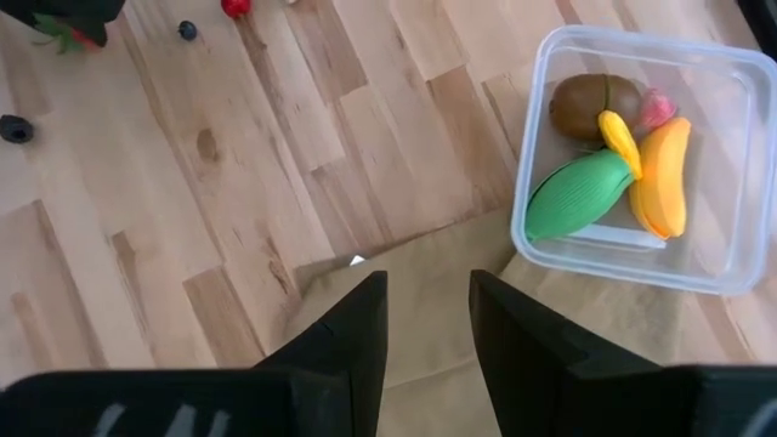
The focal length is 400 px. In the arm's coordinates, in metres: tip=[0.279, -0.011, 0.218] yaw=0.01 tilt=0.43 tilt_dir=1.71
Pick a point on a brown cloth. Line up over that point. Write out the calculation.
Brown cloth: at (435, 404)
Spot straight below the gripper: (425, 260)
Error right in the image ≈ 0.009 m
Error up in the image ≈ -0.122 m
Image right, in the arm's axes = (cos(yaw), sin(yaw)) = (cos(0.01), sin(0.01)) = (1.000, 0.010)
Image up, in the arm's axes = (-sin(yaw), cos(yaw)) = (-0.010, 1.000)
Move = error right × image right + error up × image up = 0.009 × (1.000, 0.010) + (-0.122) × (-0.010, 1.000) = (0.010, -0.122) m
Target = tip + move = (0.279, -0.011) + (0.010, -0.122) = (0.289, -0.133) m
Distance to move = √(0.010² + (-0.122)²) = 0.122 m
Lined up before the move (within 0.02 m)? 0.122 ≥ 0.02, so no
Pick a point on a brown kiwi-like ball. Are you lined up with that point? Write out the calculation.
Brown kiwi-like ball: at (589, 92)
Spot straight below the gripper: (425, 260)
Error right in the image ≈ 0.121 m
Error up in the image ≈ 0.126 m
Image right, in the arm's axes = (cos(yaw), sin(yaw)) = (cos(0.01), sin(0.01)) = (1.000, 0.010)
Image up, in the arm's axes = (-sin(yaw), cos(yaw)) = (-0.010, 1.000)
Move = error right × image right + error up × image up = 0.121 × (1.000, 0.010) + 0.126 × (-0.010, 1.000) = (0.120, 0.127) m
Target = tip + move = (0.279, -0.011) + (0.120, 0.127) = (0.399, 0.116) m
Distance to move = √(0.120² + 0.127²) = 0.175 m
Lined up (within 0.02 m)? 0.175 ≥ 0.02, so no
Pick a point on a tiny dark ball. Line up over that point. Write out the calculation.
Tiny dark ball: at (17, 131)
Spot straight below the gripper: (425, 260)
Error right in the image ≈ -0.357 m
Error up in the image ≈ 0.110 m
Image right, in the arm's axes = (cos(yaw), sin(yaw)) = (cos(0.01), sin(0.01)) = (1.000, 0.010)
Image up, in the arm's axes = (-sin(yaw), cos(yaw)) = (-0.010, 1.000)
Move = error right × image right + error up × image up = -0.357 × (1.000, 0.010) + 0.110 × (-0.010, 1.000) = (-0.358, 0.106) m
Target = tip + move = (0.279, -0.011) + (-0.358, 0.106) = (-0.079, 0.095) m
Distance to move = √((-0.358)² + 0.106²) = 0.373 m
Lined up before the move (within 0.02 m)? 0.373 ≥ 0.02, so no
